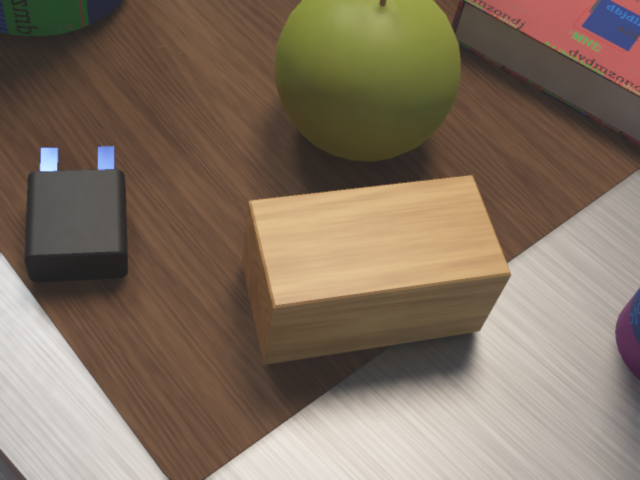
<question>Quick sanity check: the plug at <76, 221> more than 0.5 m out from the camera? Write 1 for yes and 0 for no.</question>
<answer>0</answer>
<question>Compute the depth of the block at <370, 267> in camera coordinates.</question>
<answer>approx. 0.325 m</answer>
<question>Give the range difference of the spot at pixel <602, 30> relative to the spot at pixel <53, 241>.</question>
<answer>approx. 0.090 m</answer>
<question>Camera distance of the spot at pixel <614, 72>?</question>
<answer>approx. 0.420 m</answer>
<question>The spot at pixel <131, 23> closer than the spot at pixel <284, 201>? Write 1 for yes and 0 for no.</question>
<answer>0</answer>
